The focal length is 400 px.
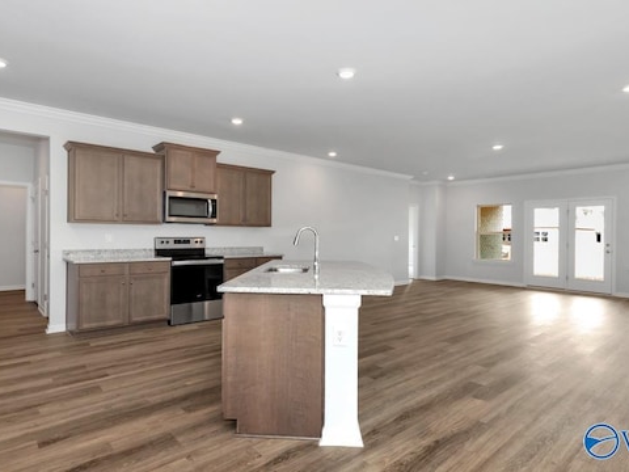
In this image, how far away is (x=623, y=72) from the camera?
11.5ft

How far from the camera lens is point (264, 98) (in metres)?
4.16

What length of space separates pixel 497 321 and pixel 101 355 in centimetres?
491

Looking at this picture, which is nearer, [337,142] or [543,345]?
[543,345]

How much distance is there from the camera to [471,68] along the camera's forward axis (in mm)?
3418

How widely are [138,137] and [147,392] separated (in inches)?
138

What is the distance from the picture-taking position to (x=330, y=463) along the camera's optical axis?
211 centimetres

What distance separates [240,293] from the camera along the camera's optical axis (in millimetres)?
2377

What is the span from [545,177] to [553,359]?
20.7 feet

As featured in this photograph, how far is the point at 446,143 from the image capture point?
6170mm

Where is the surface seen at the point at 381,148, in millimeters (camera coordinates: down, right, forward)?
(-1425, 1092, 6523)

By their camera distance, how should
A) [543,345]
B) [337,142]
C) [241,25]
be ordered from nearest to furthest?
1. [241,25]
2. [543,345]
3. [337,142]

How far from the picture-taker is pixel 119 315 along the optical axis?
4.51 metres

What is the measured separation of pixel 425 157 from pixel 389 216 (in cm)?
200

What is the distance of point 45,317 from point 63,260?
1350 mm

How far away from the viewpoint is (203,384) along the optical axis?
3.10 metres

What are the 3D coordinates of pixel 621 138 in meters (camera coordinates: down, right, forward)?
(-1.40, 4.38, 5.83)

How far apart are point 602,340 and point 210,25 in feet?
17.1

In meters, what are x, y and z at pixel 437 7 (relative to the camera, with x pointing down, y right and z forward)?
(-1.43, 0.76, 2.50)

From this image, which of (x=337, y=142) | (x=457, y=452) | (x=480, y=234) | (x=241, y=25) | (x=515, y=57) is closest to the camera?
(x=457, y=452)

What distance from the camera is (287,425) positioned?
236 centimetres

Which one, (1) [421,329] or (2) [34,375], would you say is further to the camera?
(1) [421,329]
